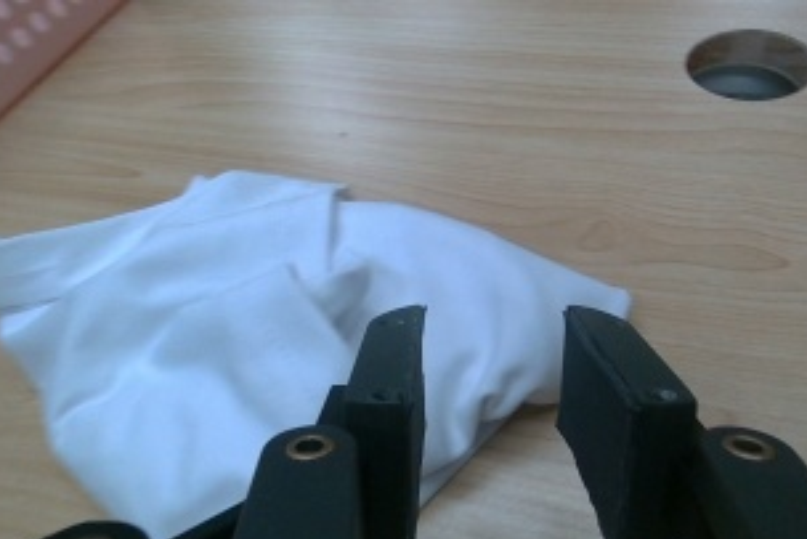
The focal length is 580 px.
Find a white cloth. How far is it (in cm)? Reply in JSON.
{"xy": [173, 381], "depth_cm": 15.1}
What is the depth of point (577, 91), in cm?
24.3
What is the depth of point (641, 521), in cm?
7.8
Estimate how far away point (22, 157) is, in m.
0.284
